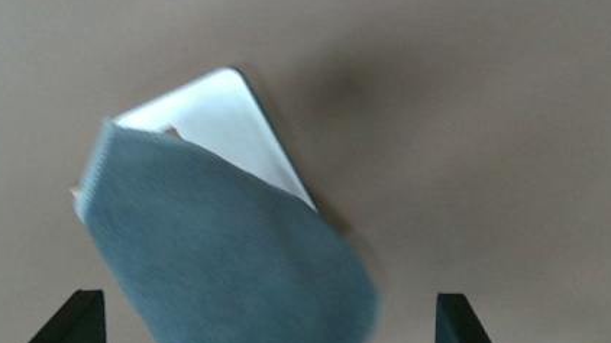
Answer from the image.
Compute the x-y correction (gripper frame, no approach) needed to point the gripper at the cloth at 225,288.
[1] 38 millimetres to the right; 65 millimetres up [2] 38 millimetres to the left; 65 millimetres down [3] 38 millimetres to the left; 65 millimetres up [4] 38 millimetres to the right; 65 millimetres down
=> 2
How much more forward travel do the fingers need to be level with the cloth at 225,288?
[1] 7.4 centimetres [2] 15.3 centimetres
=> 2
